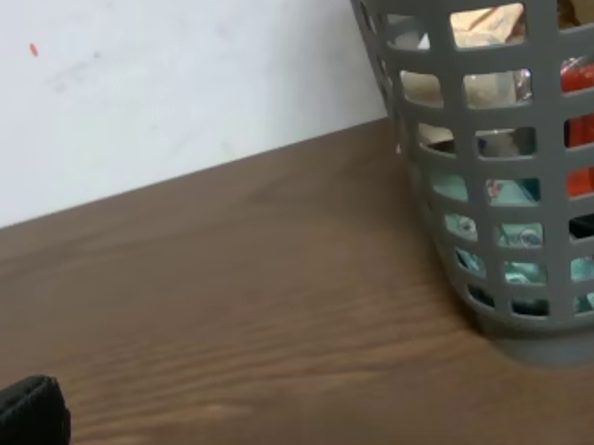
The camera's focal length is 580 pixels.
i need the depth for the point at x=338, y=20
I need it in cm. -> Approximately 56.7 cm.
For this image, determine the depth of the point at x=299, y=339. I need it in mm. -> That's 363 mm.
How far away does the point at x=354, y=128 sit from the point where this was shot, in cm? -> That's 61.6 cm.
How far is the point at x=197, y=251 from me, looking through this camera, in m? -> About 0.491 m.
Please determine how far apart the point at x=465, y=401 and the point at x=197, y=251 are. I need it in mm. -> approx 272 mm
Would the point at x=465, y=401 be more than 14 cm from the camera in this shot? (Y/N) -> Y
